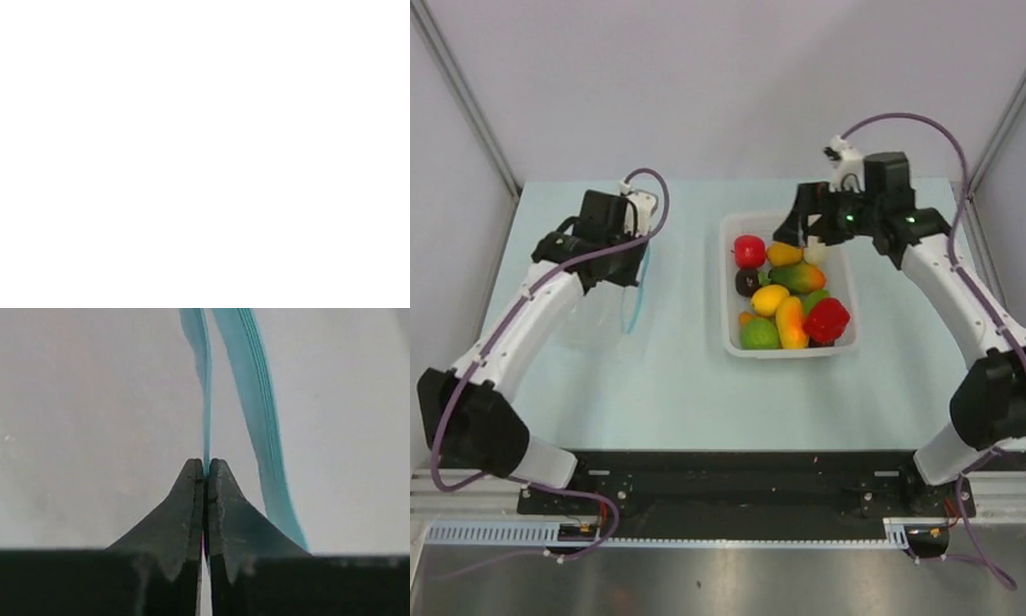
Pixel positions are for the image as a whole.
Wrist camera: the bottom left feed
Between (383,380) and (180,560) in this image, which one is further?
(383,380)

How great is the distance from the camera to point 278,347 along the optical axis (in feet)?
1.007

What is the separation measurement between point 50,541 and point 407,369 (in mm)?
293

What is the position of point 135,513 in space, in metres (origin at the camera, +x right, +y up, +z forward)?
(-0.052, -0.037, 0.353)

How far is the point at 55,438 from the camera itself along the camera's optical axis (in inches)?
13.55

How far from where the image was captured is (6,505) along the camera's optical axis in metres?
0.365

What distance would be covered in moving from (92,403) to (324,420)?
16.7 centimetres

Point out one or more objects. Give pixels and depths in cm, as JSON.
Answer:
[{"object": "teal zipper", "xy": [198, 363], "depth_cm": 31.6}]

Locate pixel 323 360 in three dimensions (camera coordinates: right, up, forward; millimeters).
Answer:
(81, 69, 306)

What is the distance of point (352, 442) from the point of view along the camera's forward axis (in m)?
0.319

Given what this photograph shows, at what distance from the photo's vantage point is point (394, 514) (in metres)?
0.331

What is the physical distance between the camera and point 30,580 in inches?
1.30

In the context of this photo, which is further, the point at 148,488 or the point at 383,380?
the point at 148,488

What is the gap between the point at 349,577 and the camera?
0.108ft

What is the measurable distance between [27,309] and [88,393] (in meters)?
0.073

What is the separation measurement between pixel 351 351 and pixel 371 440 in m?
0.064

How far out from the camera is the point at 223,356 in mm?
312

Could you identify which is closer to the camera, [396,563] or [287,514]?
[396,563]
